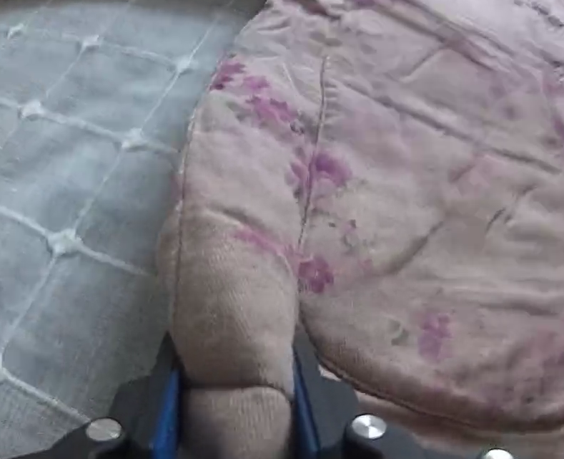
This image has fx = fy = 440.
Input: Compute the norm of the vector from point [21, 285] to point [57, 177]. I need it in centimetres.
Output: Roughly 6.3 centimetres in a straight line.
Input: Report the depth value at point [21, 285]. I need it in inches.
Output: The camera is 7.0 inches from point [21, 285].
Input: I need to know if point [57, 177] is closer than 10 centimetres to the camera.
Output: no
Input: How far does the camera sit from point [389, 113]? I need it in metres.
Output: Point [389, 113] sits about 0.210 metres away.
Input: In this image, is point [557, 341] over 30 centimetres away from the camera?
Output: no
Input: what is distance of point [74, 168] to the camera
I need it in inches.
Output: It's about 8.4 inches away.
